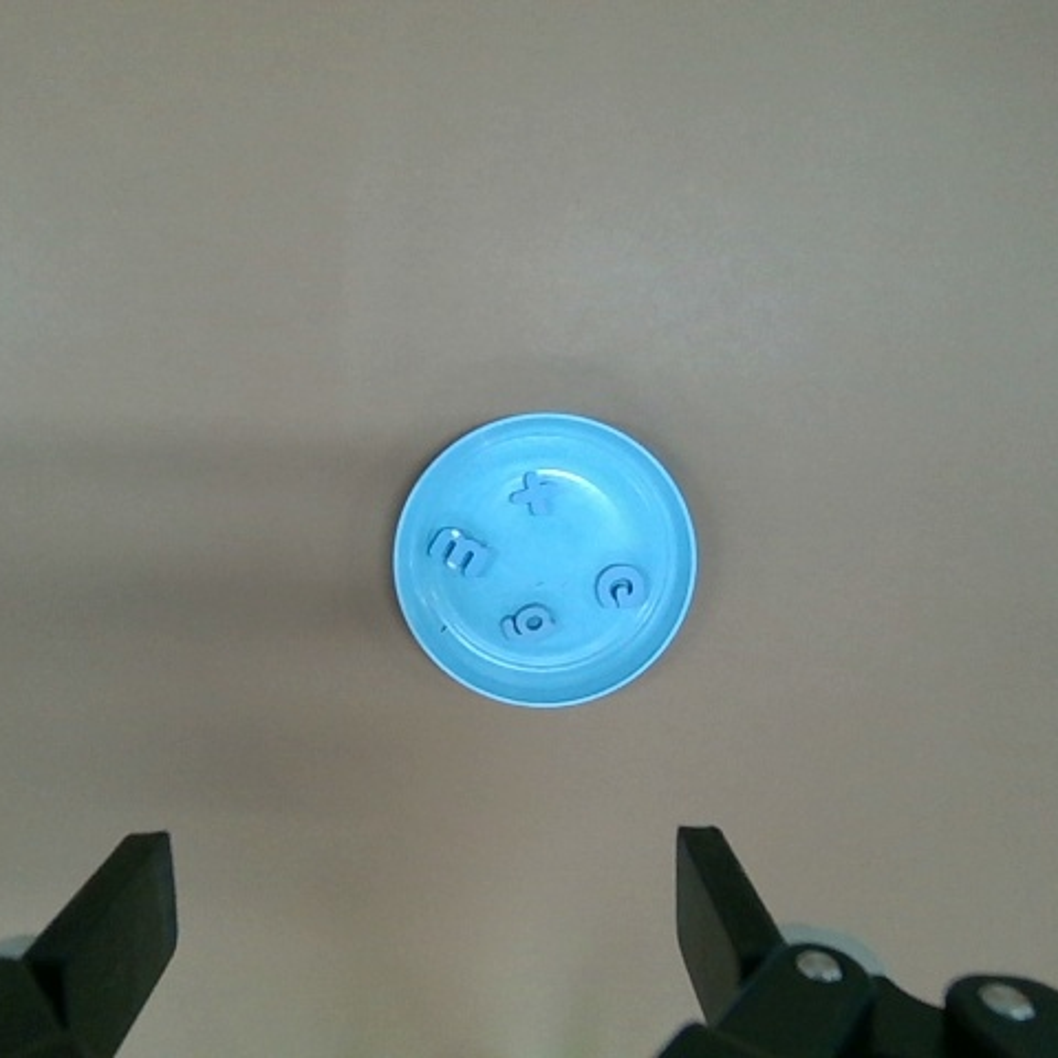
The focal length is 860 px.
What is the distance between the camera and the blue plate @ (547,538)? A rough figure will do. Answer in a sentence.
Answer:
From the viewpoint of this photo, the blue plate @ (547,538) is 0.58 meters away.
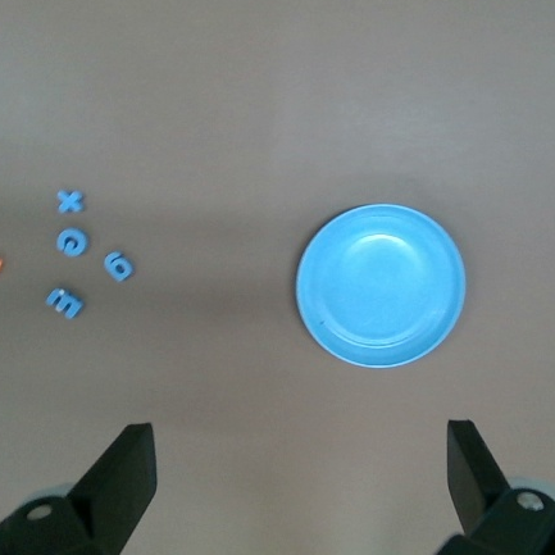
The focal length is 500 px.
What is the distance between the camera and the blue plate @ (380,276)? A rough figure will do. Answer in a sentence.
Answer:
From the viewpoint of this photo, the blue plate @ (380,276) is 0.60 meters away.
